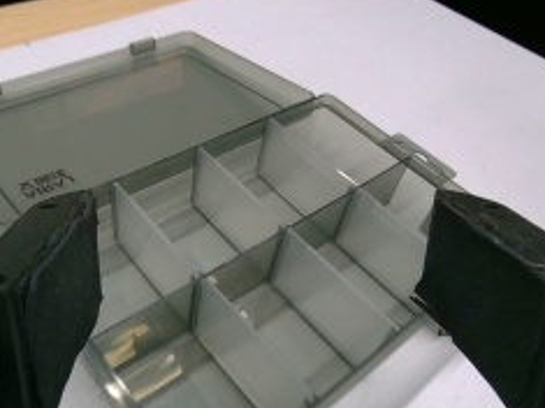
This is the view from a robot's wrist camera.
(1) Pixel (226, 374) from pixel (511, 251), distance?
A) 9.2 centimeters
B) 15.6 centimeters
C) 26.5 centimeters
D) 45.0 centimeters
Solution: B
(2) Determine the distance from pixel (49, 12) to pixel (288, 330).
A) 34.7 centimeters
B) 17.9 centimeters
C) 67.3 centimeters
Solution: A
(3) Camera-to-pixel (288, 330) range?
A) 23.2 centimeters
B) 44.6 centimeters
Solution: A
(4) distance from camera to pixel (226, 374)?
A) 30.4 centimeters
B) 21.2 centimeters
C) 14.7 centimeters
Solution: B
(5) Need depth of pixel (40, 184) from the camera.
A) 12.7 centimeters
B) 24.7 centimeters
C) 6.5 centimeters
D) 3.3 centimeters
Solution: B
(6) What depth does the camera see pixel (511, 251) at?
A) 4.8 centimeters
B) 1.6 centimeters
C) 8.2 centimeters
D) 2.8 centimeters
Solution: C
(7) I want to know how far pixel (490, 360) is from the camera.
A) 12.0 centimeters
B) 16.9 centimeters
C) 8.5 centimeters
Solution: C
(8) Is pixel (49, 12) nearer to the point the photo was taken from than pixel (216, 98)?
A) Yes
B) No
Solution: B
